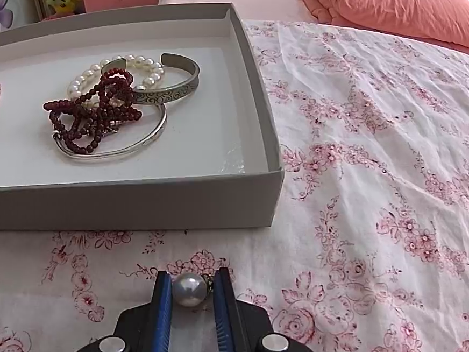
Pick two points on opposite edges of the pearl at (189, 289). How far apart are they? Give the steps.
Physical size ≈ 1.3 cm
Opposite edges: (189, 273), (189, 308)
Size in the image = 308 - 273 = 35 px
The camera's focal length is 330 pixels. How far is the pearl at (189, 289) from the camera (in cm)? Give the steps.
Distance = focal length · physical size / size in the image = 330 · 1.3 / 35 = 12.3 cm
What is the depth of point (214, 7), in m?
0.248
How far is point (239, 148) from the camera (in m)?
0.173
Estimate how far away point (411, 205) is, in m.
0.146
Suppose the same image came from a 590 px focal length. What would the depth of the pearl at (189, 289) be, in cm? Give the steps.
Distance = focal length · physical size / size in the image = 590 · 1.3 / 35 = 21.9 cm
